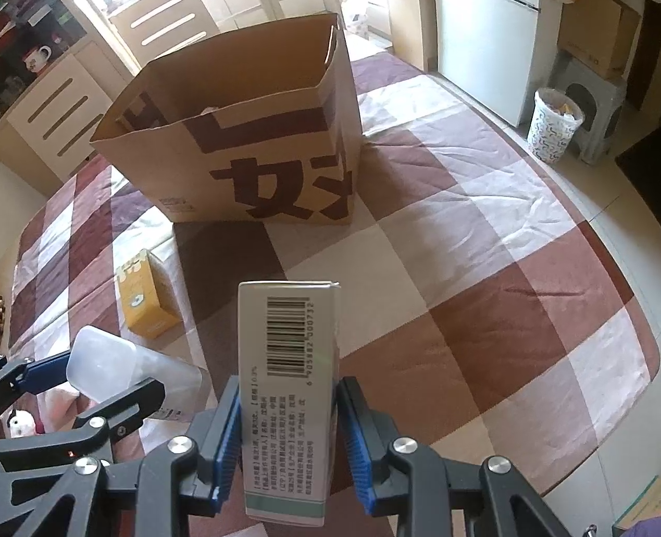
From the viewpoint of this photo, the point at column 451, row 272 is 28.6 cm away.
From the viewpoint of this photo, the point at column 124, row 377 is 12.8 cm away.
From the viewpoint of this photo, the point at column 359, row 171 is 35.2 cm away.
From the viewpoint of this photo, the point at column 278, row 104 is 18.5 cm away.
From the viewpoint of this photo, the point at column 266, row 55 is 27.8 cm away.
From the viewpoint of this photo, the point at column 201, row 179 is 26.4 cm away.
